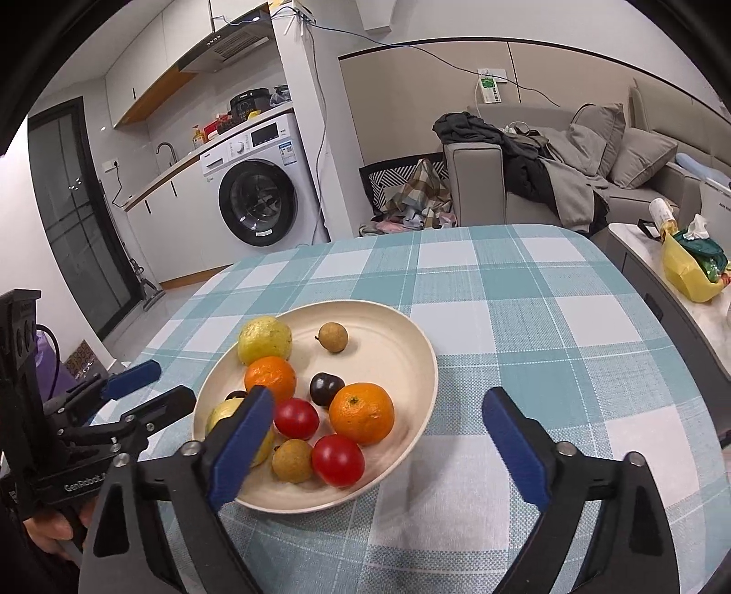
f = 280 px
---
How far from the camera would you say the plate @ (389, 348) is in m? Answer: I'd say 0.237 m.
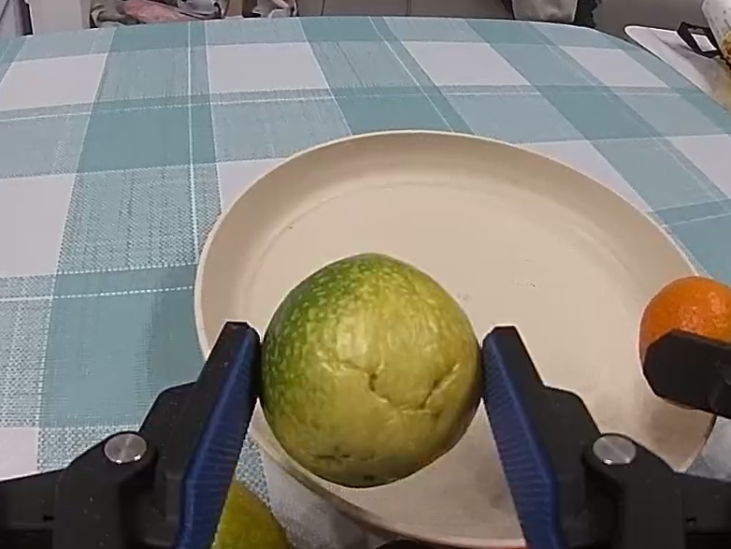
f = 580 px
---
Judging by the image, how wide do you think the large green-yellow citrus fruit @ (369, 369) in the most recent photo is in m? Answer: About 0.048 m across.
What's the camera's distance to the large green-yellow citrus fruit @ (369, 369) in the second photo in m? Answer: Somewhere near 0.107 m.
